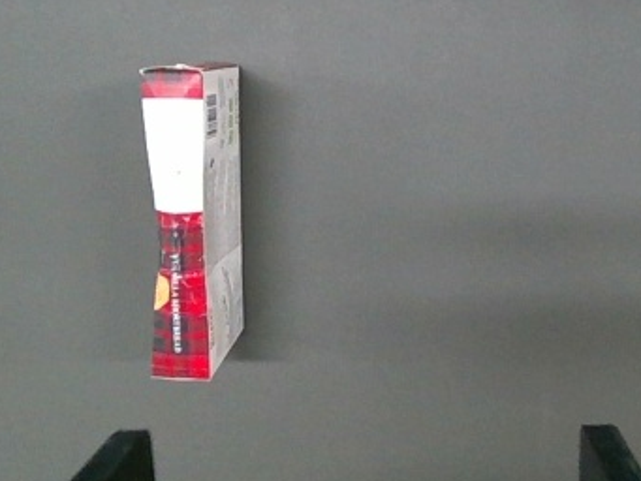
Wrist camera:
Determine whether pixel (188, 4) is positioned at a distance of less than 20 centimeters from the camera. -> no
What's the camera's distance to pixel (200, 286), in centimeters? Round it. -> about 48 centimeters
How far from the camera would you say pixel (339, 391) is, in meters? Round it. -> about 0.59 meters
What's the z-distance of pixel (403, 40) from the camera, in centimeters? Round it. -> about 51 centimeters
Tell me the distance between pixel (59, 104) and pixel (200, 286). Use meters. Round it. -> about 0.19 meters
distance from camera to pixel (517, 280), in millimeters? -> about 547 millimeters
